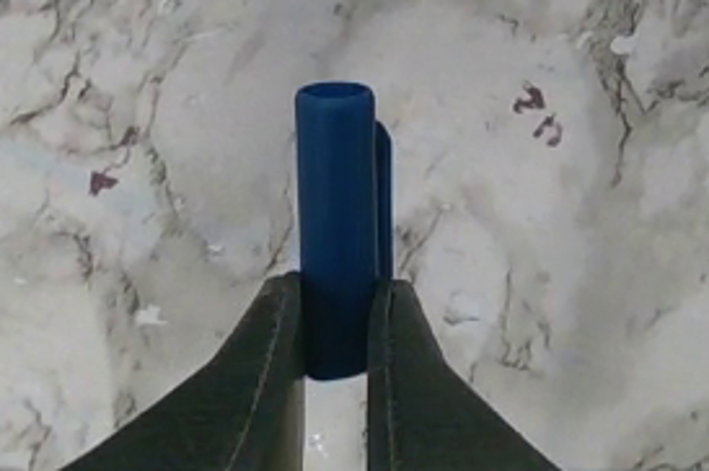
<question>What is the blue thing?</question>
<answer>A pen or marker cap</answer>
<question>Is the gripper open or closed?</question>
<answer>Closed around an object</answer>
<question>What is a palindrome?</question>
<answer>A palindrome is a word or phrase that reads the same forwards and backwards.</answer>
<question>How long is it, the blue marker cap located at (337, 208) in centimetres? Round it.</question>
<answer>4 cm</answer>
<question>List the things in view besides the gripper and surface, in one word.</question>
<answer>Cap</answer>
